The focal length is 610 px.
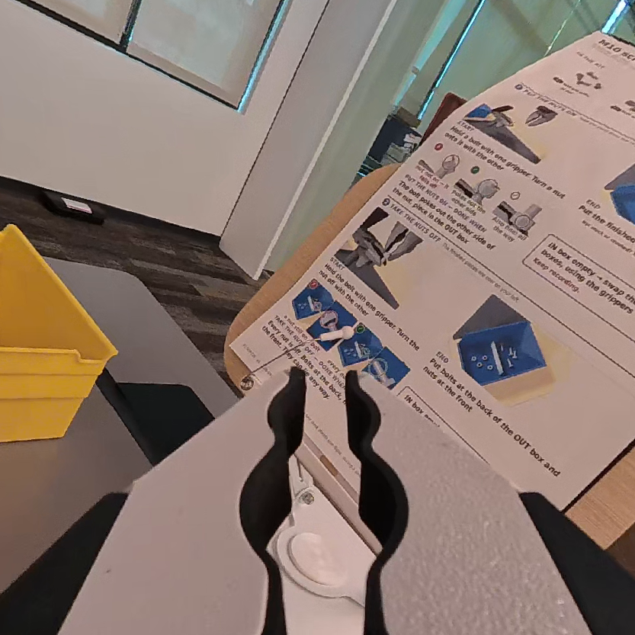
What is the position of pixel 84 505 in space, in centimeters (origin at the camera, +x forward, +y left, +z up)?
(48.2, 18.9, -15.6)

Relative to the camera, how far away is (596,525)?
0.354 metres

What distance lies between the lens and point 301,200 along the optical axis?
3802mm

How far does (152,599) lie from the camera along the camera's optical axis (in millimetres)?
73

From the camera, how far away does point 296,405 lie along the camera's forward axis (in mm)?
126

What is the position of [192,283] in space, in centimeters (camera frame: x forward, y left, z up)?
(319.3, 62.8, 12.7)

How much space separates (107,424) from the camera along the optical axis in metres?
0.589

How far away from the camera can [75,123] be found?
10.183ft

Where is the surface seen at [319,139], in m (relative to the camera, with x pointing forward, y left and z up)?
(3.532, -0.013, 0.895)

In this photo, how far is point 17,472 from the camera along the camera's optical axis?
18.90 inches

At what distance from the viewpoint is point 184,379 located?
740 millimetres

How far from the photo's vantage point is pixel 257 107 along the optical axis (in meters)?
3.670
